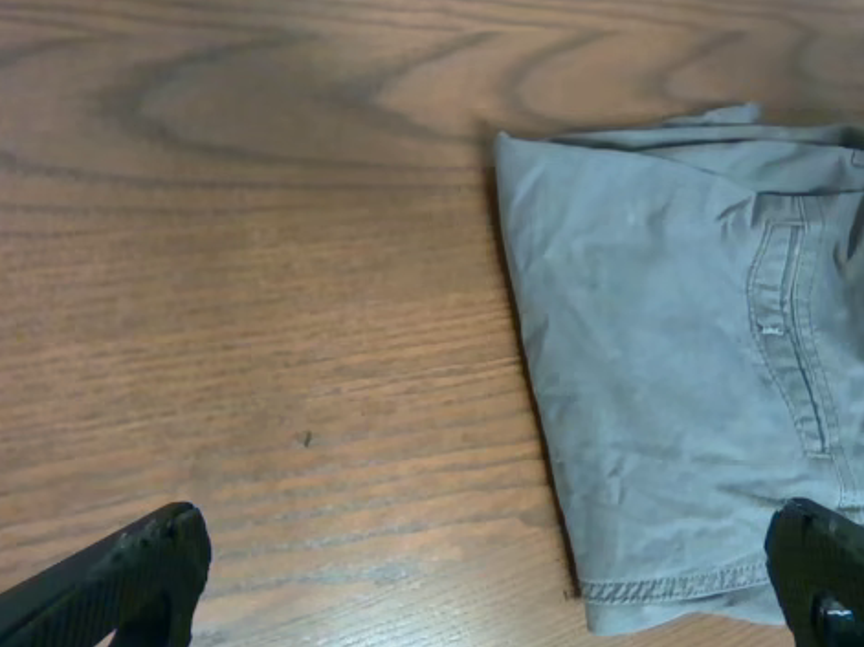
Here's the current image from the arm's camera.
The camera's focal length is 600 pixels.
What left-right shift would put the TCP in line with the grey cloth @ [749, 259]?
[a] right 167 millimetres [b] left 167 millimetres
a

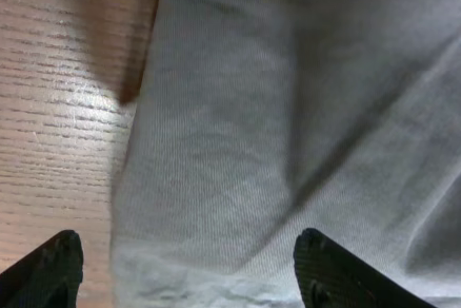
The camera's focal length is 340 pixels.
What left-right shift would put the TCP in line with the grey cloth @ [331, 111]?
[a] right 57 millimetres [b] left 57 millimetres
a

